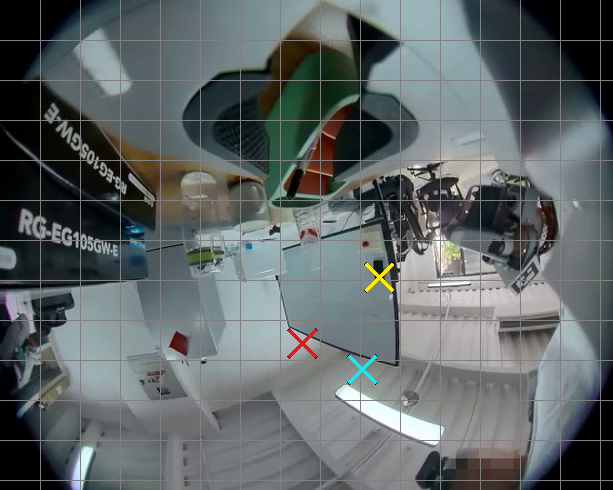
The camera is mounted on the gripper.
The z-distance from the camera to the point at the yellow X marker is 70 centimetres.
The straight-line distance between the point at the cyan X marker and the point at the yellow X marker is 232 centimetres.
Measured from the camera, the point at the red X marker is 192 centimetres away.
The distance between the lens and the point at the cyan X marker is 191 centimetres.
